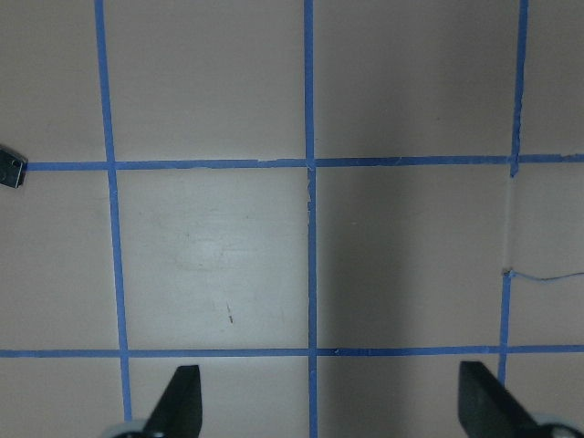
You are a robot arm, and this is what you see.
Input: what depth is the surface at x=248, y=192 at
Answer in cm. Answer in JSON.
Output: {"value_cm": 51}
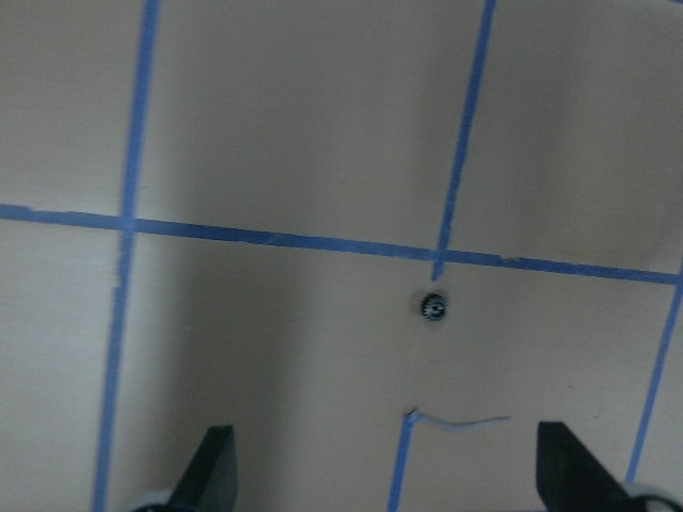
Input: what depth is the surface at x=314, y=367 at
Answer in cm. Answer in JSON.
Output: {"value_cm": 40}
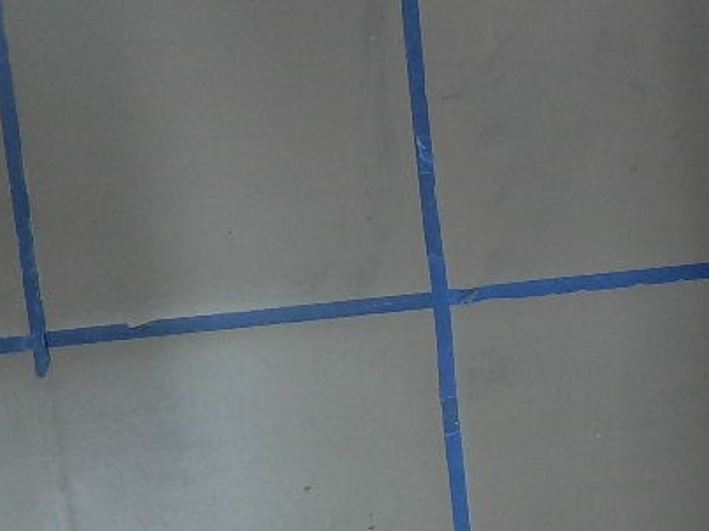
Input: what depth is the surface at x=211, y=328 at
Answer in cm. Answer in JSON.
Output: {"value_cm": 50}
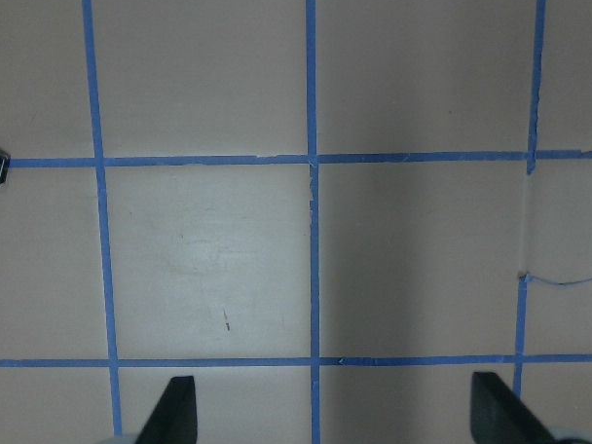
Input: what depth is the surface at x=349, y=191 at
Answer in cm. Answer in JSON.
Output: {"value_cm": 51}
